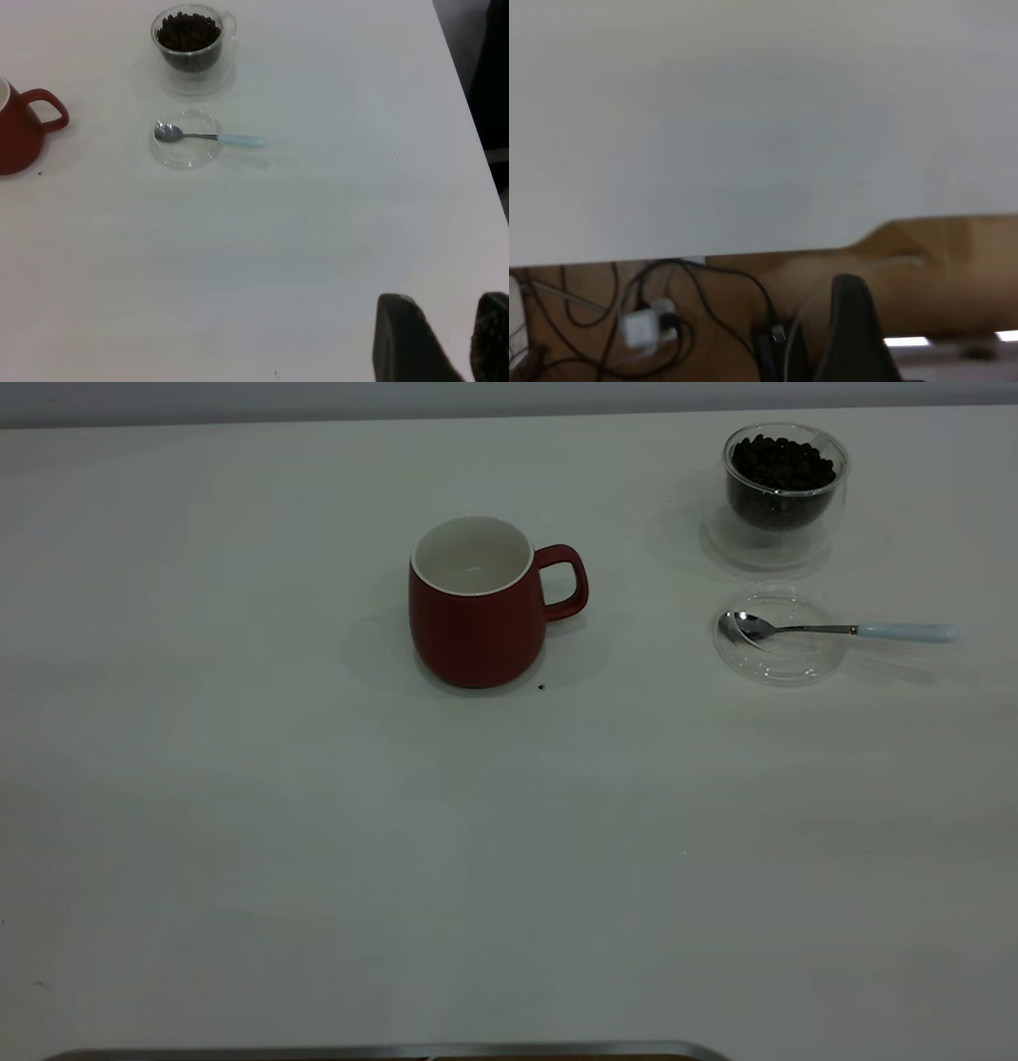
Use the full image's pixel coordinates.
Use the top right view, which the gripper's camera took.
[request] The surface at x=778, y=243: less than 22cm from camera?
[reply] no
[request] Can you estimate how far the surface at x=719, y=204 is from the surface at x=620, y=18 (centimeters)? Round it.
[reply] 22cm
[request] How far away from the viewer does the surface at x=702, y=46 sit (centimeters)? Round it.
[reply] It's roughly 49cm from the lens.
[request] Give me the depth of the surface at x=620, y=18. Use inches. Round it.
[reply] It's about 20in away.
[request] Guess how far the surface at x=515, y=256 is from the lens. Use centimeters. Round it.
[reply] Somewhere near 47cm.
